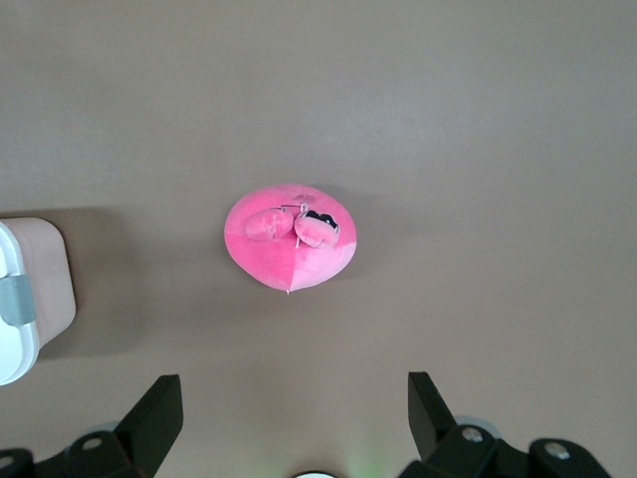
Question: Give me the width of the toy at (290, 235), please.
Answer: Roughly 18.2 centimetres.

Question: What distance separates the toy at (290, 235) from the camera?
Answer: Roughly 47.6 centimetres.

